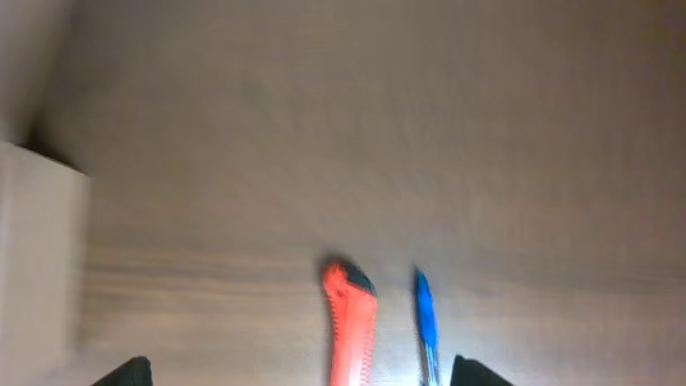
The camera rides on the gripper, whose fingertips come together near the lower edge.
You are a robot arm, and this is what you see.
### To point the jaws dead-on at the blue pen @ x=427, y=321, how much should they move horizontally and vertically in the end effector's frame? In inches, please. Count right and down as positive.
3.7, 5.2

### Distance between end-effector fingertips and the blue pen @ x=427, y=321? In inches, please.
9.9

